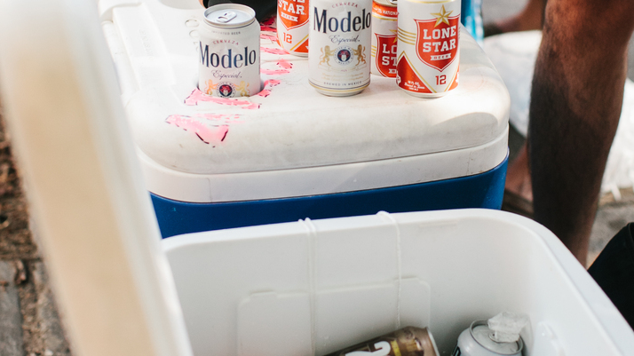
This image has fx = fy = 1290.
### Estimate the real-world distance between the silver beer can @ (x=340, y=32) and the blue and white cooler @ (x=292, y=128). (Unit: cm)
Around 10.1 cm.

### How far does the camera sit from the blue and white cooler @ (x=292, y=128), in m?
Around 1.192 m.

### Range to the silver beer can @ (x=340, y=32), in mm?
Around 1211 mm.

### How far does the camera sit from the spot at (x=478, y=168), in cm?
Around 124.3 cm.

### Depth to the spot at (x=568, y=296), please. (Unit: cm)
Around 110.6 cm.

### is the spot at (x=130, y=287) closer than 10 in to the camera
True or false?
False.

